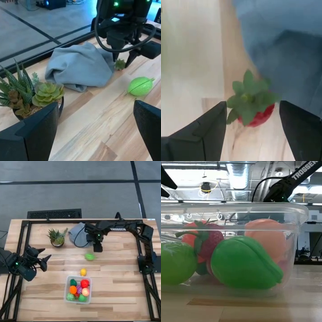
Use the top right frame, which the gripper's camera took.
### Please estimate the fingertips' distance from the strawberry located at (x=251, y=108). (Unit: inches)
0.1

